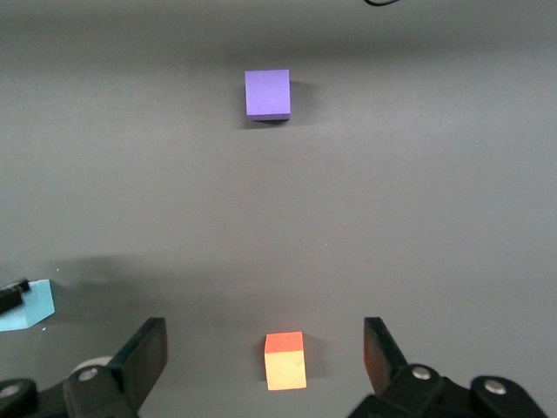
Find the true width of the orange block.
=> 6.2 cm
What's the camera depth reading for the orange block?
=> 52.2 cm
